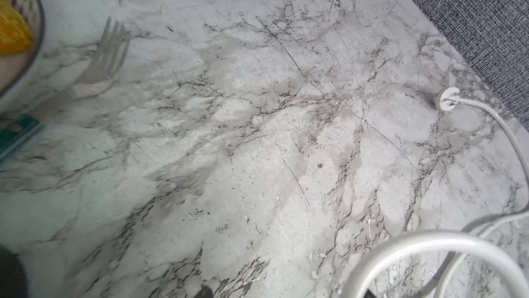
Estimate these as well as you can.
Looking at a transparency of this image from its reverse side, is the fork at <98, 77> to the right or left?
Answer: right
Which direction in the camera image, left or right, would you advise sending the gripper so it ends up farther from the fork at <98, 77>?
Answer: right
